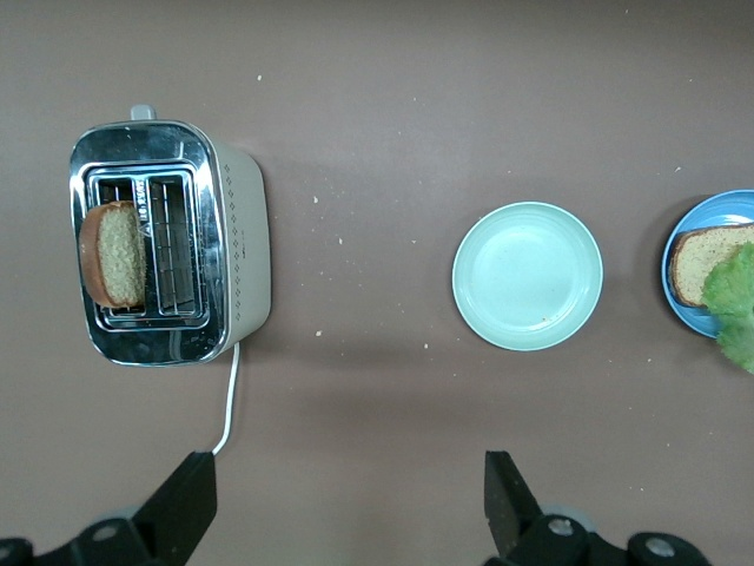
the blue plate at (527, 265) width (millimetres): 198
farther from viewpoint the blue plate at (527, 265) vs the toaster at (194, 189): blue plate
